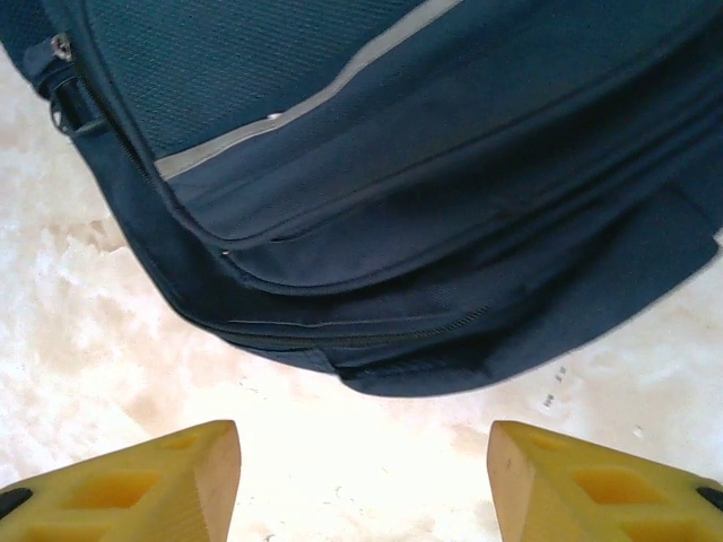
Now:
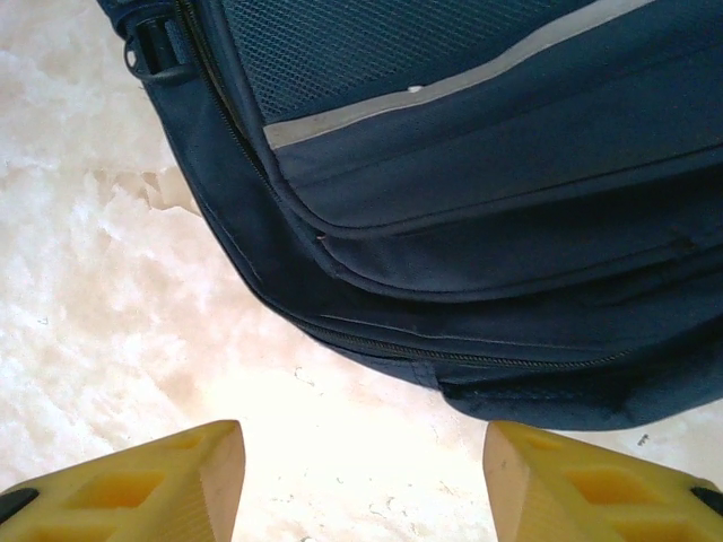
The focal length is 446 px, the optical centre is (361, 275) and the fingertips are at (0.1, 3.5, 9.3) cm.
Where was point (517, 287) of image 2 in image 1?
[388, 271]
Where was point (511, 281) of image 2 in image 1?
[382, 267]
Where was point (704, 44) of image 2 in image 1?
[485, 48]
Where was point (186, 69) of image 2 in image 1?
[101, 121]
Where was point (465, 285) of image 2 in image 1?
[348, 275]
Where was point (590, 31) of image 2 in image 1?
[396, 47]
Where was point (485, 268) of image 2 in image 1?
[360, 258]
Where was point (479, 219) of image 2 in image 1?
[347, 216]
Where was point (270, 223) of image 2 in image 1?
[190, 246]
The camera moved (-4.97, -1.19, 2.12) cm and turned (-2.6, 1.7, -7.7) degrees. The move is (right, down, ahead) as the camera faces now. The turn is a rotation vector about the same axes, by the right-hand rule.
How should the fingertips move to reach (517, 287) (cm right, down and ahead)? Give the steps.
Same point in image 1: (388, 271)
Lens distortion: small
Without the rotation = (388, 271) rotated by (2.6, -1.7, 7.7) degrees = (376, 254)
Shift in x = 376 - 517 = -141 px
Pixels from centre = 376 - 361 = 15 px
Depth = (focal length × move right - pixels from centre × move ahead) / shift = (446 × (-4.97) - 15 × 2.12) / (-141) = (-2216.62 - 31.8) / (-141) = -2248.42 / (-141) = 15.9 cm
Right of the camera = (x - centre x) × depth / focal length = (517 - 361) × 15.9 / 446 = 5.6 cm
Down from the camera = (y - centre y) × depth / focal length = (287 - 275) × 15.9 / 446 = 0.4 cm
Offset = (right, down, depth) - fingertips = (5.6, 0.4, 15.9) - (0.1, 3.5, 9.3) = (5.5, -3.1, 6.6) cm
Would closing now pinch that exact spot? no
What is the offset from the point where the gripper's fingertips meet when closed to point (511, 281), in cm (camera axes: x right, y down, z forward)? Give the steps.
Same point in image 1: (382, 267)
Lens distortion: small
Without the rotation = (382, 267) rotated by (2.6, -1.7, 7.7) degrees = (371, 249)
Shift in x = 371 - 511 = -140 px
Pixels from centre = 371 - 361 = 10 px
Depth = (focal length × move right - pixels from centre × move ahead) / shift = (446 × (-4.97) - 10 × 2.12) / (-140) = (-2216.62 - 21.2) / (-140) = -2237.82 / (-140) = 16.0 cm
Right of the camera = (x - centre x) × depth / focal length = (511 - 361) × 16.0 / 446 = 5.4 cm
Down from the camera = (y - centre y) × depth / focal length = (281 - 275) × 16.0 / 446 = 0.2 cm
Offset = (right, down, depth) - fingertips = (5.4, 0.2, 16.0) - (0.1, 3.5, 9.3) = (5.3, -3.3, 6.7) cm
Would closing now pinch that exact spot? no
